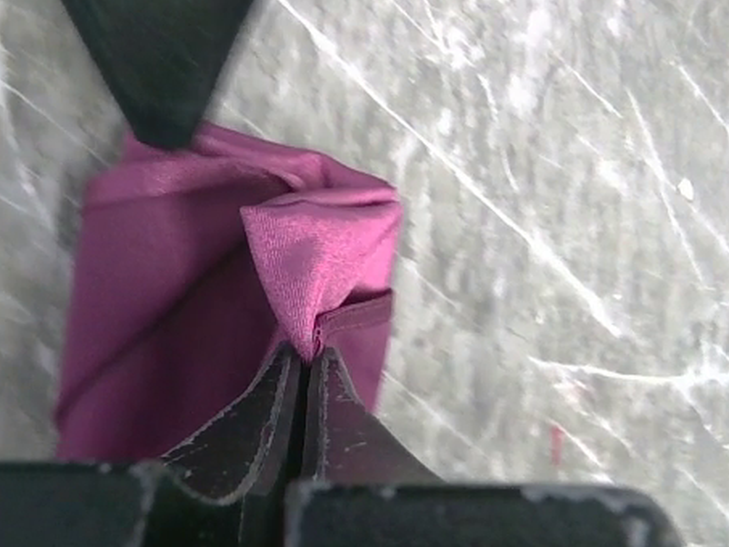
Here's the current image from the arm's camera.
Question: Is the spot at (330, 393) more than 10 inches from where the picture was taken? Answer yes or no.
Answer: no

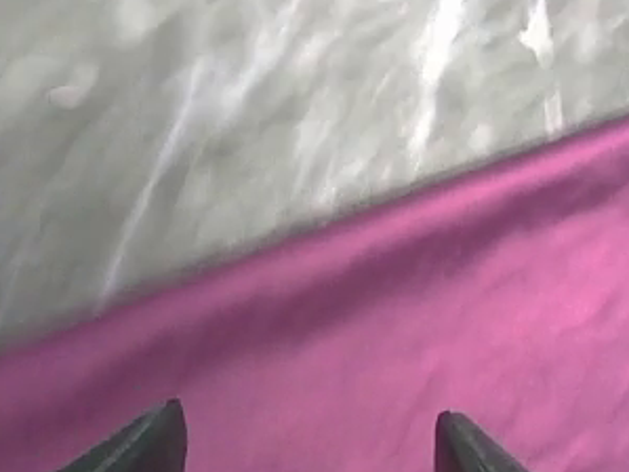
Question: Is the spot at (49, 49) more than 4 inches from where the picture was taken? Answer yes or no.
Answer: yes

